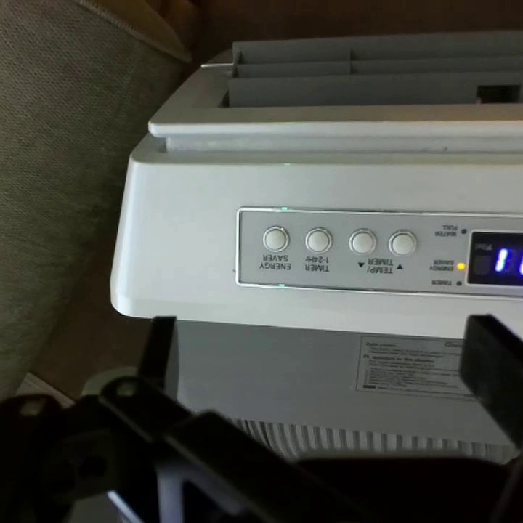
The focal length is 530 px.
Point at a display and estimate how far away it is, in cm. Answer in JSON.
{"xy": [505, 253], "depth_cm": 30.0}
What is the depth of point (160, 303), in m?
0.35
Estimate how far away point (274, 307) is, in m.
0.33
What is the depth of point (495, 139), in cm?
30.3
